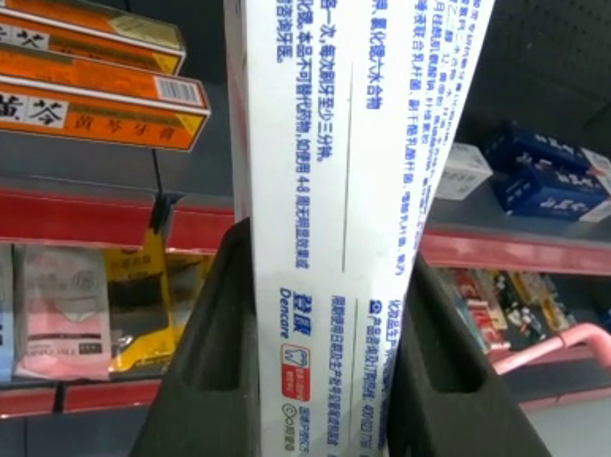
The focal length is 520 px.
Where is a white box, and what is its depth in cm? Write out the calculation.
Location: (467, 169)
Opposite edges: (458, 199), (475, 147)
Size in the image = sqrt((475 - 458)^2 + (199 - 147)^2) = 55 px
Actual size ≈ 5.9 cm
Depth = focal length * actual size / size in the image = 520 * 5.9 / 55 = 55.8 cm
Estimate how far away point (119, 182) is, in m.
0.372
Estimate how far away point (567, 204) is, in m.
0.665
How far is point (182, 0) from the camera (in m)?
0.545
